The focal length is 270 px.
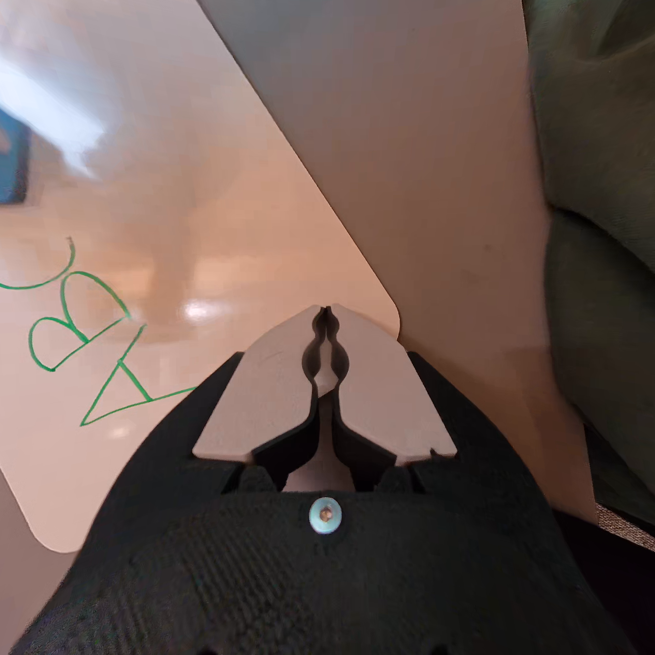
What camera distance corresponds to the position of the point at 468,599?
0.134 feet

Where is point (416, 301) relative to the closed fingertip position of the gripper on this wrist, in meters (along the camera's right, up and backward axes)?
(0.048, 0.005, -0.003)

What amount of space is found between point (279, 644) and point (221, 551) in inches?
0.59

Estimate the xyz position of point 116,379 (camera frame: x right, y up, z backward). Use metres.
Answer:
(-0.117, -0.029, -0.153)

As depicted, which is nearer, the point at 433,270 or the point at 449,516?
the point at 449,516

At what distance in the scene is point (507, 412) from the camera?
0.142m

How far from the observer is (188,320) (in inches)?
6.00

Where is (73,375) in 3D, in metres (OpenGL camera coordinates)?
(-0.142, -0.027, -0.154)

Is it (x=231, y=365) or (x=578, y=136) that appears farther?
(x=578, y=136)

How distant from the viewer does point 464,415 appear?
0.242 feet

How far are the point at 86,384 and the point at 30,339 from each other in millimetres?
42

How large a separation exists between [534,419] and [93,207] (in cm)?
26.8

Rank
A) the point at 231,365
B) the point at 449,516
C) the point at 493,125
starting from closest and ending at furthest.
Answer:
the point at 449,516 < the point at 231,365 < the point at 493,125

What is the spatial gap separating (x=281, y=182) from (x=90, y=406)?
164 millimetres

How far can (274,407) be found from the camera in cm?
7.5

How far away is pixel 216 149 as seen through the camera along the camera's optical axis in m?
0.156

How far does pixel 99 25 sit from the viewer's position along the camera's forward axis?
0.163m

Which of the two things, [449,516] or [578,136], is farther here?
[578,136]

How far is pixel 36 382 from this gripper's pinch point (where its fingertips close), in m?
0.169

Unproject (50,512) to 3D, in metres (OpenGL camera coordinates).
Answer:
(-0.152, -0.102, -0.151)

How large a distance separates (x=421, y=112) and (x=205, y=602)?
0.678 ft

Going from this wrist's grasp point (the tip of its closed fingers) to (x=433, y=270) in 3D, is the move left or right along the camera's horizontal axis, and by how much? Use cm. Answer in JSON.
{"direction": "right", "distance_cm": 5.7}

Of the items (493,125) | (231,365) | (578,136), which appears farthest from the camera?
(493,125)

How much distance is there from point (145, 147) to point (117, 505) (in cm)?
18.5

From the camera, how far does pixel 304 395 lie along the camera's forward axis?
7.9 centimetres

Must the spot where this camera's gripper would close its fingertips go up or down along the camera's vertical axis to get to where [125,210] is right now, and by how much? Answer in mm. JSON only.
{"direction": "up", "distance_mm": 58}

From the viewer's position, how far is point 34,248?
0.159 meters
